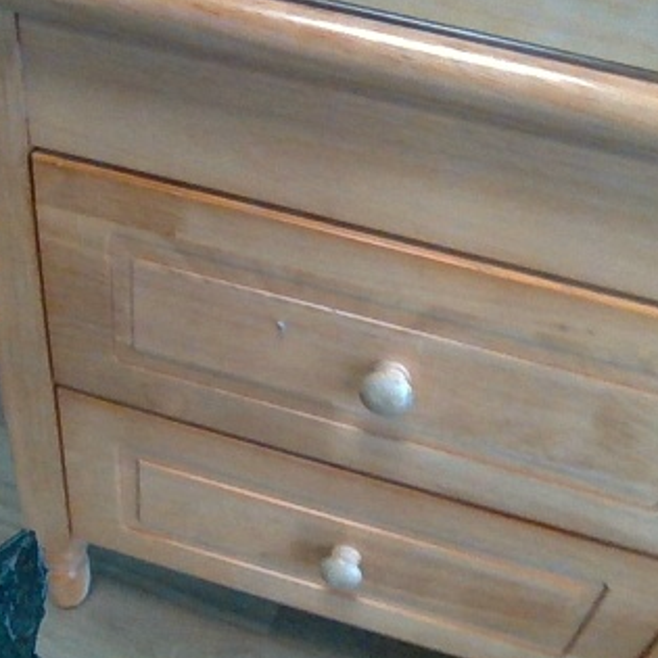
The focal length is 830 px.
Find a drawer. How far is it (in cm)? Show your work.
Position in the image: (519, 596)
Opposite edges: (68, 467), (652, 635)
Apparent span = sqrt((652 - 68)**2 + (635 - 467)**2) = 608 px
True span ~ 36.5 cm
Distance = focal length * true span / apparent span = 830 * 36.5 / 608 = 49.8 cm
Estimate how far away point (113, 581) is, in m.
0.676
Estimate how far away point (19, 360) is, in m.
0.473
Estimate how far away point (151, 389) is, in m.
0.458
